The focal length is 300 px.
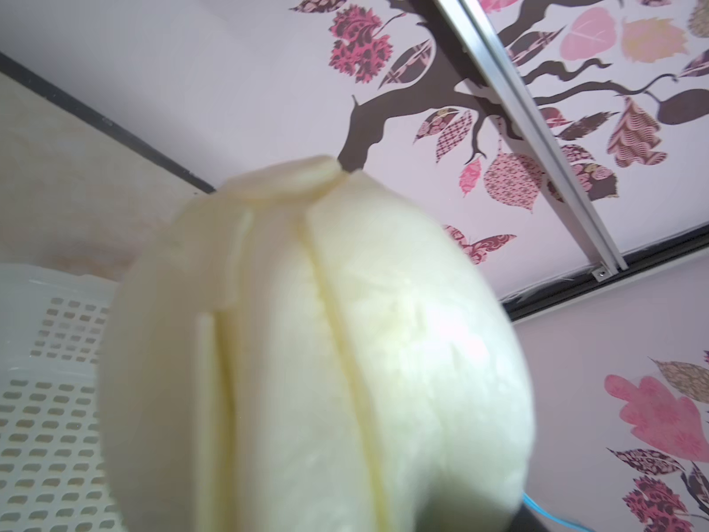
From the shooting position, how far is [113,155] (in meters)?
0.39

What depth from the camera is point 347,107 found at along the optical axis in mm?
436

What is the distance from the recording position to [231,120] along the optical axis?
1.425 feet

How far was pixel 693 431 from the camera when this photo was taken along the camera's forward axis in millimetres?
548

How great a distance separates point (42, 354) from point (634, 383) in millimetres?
921

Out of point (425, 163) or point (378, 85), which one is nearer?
point (378, 85)

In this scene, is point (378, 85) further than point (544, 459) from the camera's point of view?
No

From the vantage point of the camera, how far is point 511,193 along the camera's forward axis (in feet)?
1.86

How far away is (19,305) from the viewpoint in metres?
0.21

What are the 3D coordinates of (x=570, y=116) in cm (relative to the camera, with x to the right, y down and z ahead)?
(32.8, -21.3, 45.4)

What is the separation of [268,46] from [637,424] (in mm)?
882

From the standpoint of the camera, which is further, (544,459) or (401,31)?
(544,459)

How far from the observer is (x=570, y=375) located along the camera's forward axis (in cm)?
69.9

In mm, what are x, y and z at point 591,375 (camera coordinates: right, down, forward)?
(514, 222, 673)

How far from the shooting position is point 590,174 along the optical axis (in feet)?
1.75

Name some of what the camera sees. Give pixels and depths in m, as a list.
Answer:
- white perforated basket (7, 317): 0.210 m

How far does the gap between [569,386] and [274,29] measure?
0.85 m

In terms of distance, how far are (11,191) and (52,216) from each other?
3.9 centimetres
